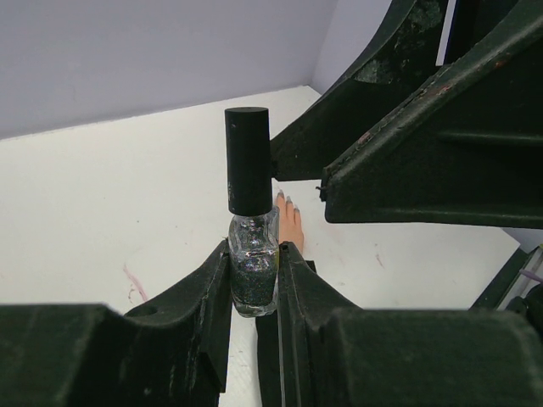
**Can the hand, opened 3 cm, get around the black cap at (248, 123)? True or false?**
true

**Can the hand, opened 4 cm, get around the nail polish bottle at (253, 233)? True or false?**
true

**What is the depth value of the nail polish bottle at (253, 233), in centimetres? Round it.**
The depth is 11 cm.

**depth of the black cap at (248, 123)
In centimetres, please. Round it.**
Roughly 10 cm from the viewpoint.

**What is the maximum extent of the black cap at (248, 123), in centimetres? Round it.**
close to 3 cm

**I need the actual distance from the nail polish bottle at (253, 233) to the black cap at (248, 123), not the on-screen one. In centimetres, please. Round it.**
Around 4 cm, point to point.

